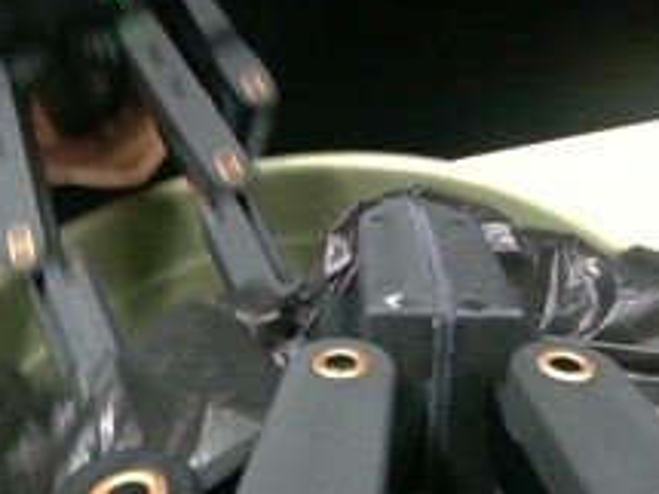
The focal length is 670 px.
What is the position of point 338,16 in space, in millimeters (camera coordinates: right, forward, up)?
(16, 1108, 390)

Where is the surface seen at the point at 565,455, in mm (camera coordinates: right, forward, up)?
(22, 62, -19)

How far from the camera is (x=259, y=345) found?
0.439 ft

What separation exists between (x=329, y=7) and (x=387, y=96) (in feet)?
0.656

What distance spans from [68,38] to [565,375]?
0.491ft

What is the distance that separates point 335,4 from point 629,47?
0.567 metres

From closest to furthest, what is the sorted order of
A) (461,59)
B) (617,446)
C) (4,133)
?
(617,446) < (4,133) < (461,59)

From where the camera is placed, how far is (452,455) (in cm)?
8.4

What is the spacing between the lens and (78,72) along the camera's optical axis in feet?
0.587

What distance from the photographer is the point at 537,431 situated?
2.67 inches

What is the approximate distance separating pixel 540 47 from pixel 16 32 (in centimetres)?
117.1

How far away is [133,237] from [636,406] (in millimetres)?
200

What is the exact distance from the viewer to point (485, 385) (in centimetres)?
8.1

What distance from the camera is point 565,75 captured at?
1.231m

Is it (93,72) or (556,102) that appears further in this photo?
(556,102)

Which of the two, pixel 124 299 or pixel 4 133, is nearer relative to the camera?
pixel 4 133

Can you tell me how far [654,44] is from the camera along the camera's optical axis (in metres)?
1.215

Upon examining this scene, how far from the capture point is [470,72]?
1.203 m

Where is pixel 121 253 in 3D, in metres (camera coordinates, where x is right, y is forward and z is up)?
(-0.073, 0.238, -0.002)

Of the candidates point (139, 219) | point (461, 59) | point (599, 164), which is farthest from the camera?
point (461, 59)

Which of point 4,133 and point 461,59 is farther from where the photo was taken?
point 461,59

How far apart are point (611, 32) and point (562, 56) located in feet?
0.319

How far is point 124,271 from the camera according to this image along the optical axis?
241mm
